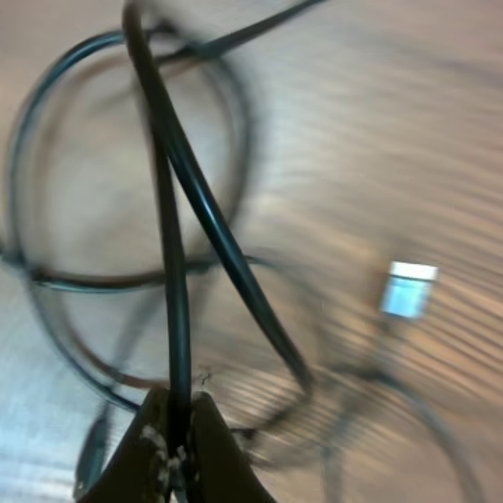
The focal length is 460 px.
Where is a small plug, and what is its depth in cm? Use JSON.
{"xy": [411, 278], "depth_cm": 22.7}
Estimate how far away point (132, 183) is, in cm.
20.9
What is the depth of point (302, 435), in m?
0.24
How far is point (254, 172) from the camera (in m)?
0.21
